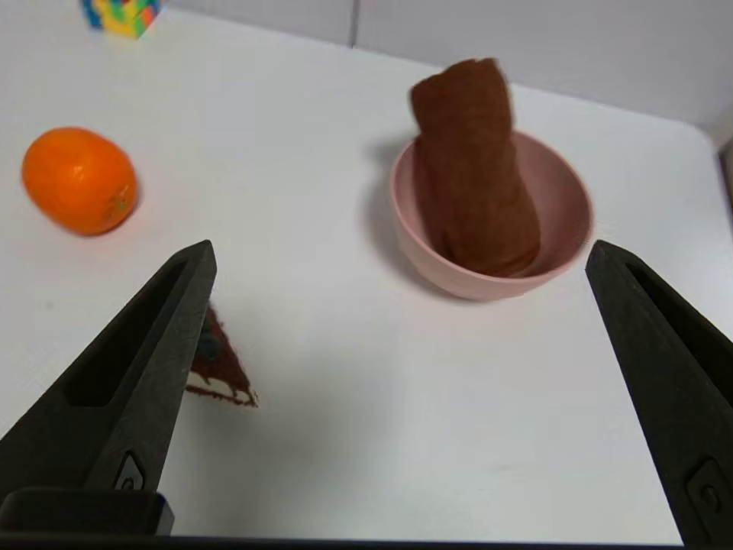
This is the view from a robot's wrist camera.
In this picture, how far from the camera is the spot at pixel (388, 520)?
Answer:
30.3cm
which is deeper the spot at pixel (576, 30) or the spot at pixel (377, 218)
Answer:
The spot at pixel (576, 30)
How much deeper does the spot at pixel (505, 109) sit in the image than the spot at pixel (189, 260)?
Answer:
22.7cm
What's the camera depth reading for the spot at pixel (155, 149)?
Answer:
44.5cm
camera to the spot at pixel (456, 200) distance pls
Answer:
35.2cm
